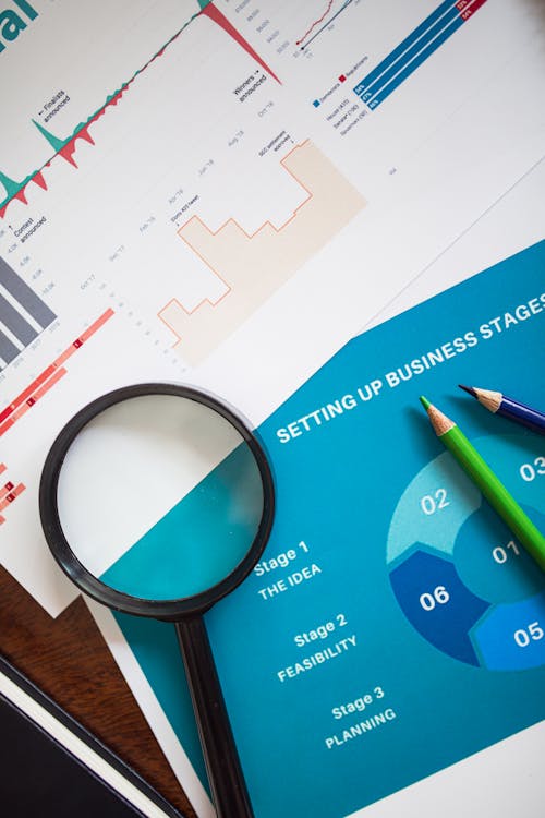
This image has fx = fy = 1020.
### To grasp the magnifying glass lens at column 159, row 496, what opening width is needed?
54 mm

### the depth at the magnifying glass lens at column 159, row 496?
271 mm

